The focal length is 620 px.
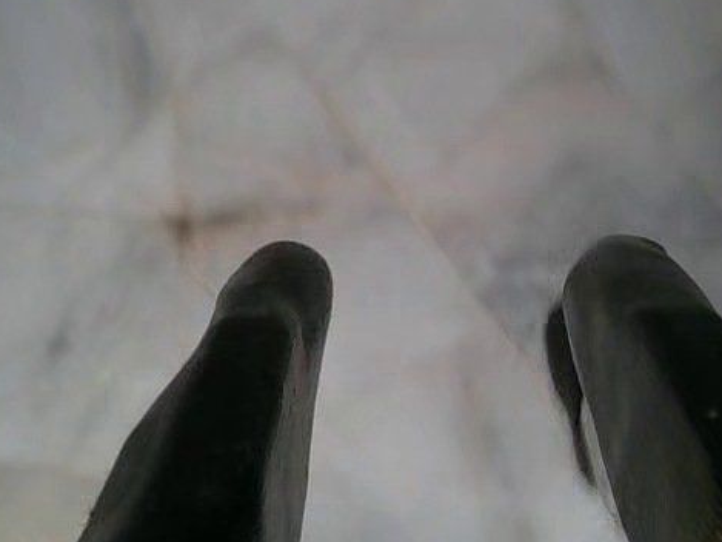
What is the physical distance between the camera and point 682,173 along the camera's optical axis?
0.591 meters

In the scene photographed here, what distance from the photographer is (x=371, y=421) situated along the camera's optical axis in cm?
66.1

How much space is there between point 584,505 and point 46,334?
2.132 ft

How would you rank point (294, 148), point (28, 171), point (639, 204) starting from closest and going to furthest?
point (639, 204) → point (294, 148) → point (28, 171)

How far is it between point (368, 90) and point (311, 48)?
7.9cm

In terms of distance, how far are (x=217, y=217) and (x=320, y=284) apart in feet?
2.016

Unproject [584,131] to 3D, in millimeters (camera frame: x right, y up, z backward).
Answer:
(226, 141, -604)

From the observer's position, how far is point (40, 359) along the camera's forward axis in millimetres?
779

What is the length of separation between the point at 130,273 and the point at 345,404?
295 millimetres

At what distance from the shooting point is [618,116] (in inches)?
23.58

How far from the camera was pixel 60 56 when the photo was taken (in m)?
0.824

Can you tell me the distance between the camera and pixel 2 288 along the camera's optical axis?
31.89 inches

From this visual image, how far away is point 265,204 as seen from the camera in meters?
0.677

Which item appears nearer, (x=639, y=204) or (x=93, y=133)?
(x=639, y=204)

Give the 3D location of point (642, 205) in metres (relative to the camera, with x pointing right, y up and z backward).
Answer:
(0.282, 0.065, -0.596)

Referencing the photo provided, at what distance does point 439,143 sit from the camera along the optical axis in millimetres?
635

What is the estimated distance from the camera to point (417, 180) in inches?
25.26

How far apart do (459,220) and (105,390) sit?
0.457 meters

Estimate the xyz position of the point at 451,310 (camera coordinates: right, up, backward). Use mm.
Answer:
(96, -41, -639)

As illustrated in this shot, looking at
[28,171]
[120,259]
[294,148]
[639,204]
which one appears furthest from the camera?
[28,171]

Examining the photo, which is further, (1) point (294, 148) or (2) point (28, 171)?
(2) point (28, 171)

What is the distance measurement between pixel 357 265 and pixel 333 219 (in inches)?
2.20

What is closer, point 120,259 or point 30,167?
point 120,259
